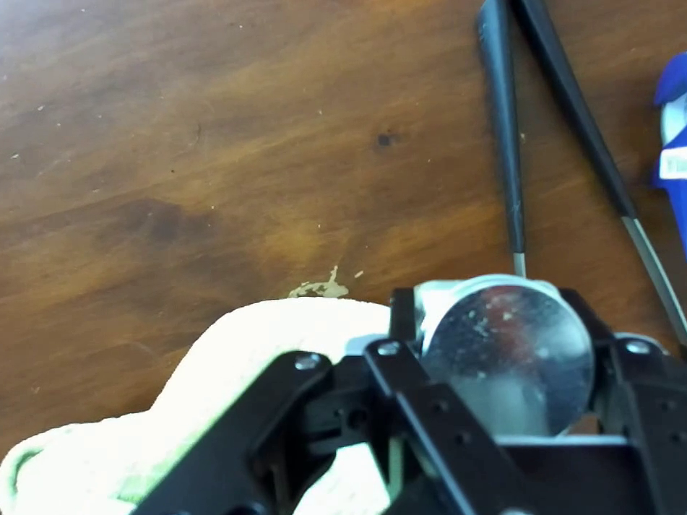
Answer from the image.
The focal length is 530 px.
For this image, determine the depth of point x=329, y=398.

Somewhere near 0.115 metres.

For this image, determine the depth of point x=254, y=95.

Somewhere near 0.275 metres.

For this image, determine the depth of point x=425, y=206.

Somewhere near 0.271 metres.

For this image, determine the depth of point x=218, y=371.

Somewhere near 0.256 metres.

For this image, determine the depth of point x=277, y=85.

Somewhere near 0.272 metres.

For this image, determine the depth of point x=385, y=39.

Somewhere near 0.261 metres.

